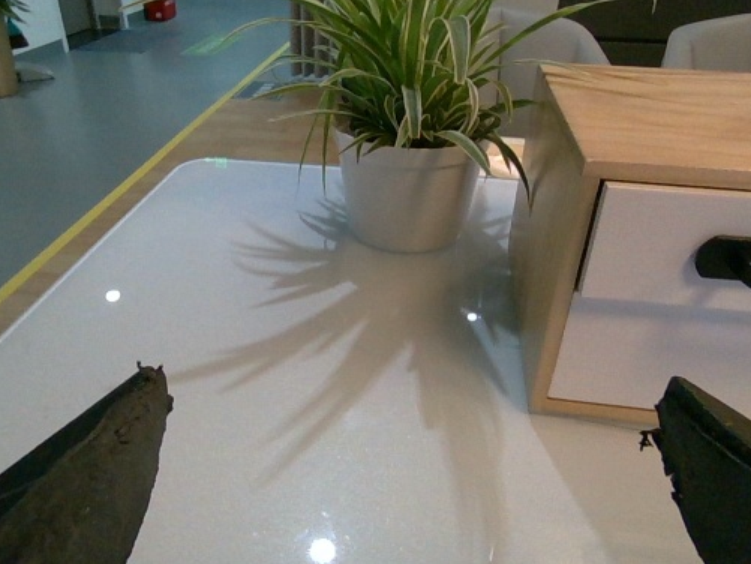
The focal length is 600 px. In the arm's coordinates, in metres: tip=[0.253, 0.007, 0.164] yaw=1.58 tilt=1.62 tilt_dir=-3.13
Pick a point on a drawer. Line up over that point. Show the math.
Drawer: at (648, 234)
Spot straight below the gripper: below the picture
Error right in the picture ≈ 0.171 m
Error up in the picture ≈ 0.246 m
Picture right, in the arm's axes = (cos(yaw), sin(yaw)) = (cos(1.58), sin(1.58)) = (-0.009, 1.000)
Picture up, in the arm's axes = (-sin(yaw), cos(yaw)) = (-1.000, -0.009)
Move = error right × picture right + error up × picture up = 0.171 × (-0.009, 1.000) + 0.246 × (-1.000, -0.009) = (-0.248, 0.169) m
Goal = tip + move = (0.253, 0.007) + (-0.248, 0.169) = (0.005, 0.176) m
Length of the move = √((-0.248)² + 0.169²) = 0.300 m
Lined up already (within 0.02 m)? 0.300 ≥ 0.02, so no
